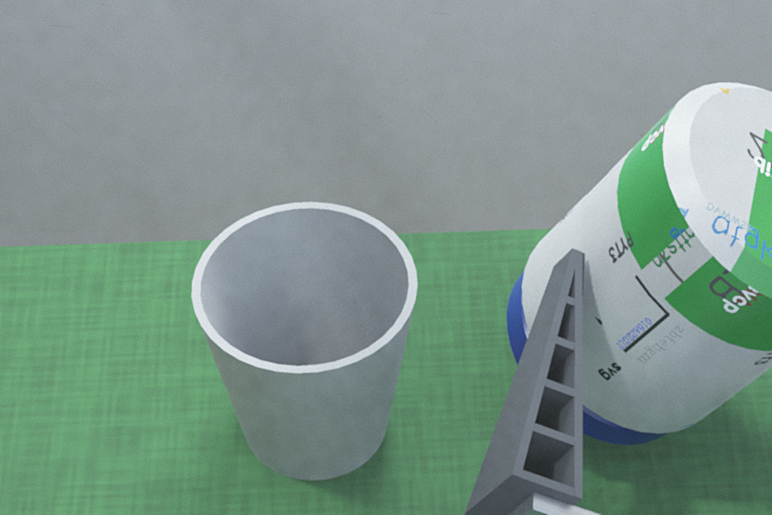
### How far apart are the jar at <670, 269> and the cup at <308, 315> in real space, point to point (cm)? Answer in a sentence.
They're about 16.8 centimeters apart.

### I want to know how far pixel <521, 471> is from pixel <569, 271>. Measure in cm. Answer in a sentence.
It comes to 8.8 centimeters.

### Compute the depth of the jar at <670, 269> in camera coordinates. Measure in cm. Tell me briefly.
Maybe 56.1 centimeters.

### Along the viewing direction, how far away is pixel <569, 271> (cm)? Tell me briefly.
58.1 centimeters, roughly.

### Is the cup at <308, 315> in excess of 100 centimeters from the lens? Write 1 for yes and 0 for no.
0

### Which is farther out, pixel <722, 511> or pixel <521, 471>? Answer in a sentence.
Pixel <722, 511>, it's more distant.

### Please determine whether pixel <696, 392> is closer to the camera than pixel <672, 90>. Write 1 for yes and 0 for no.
1

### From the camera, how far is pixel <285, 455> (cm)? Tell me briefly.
64.4 centimeters from the camera.

